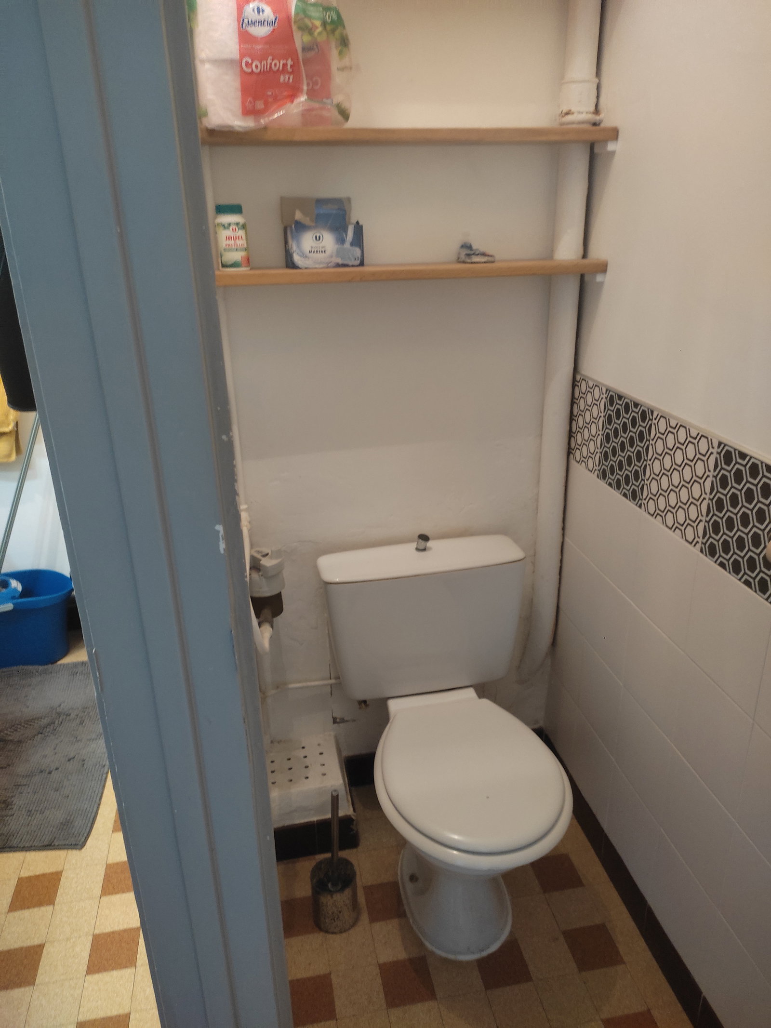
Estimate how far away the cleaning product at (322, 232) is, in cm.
151.3
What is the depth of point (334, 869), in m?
1.61
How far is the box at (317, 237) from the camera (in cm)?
151.3
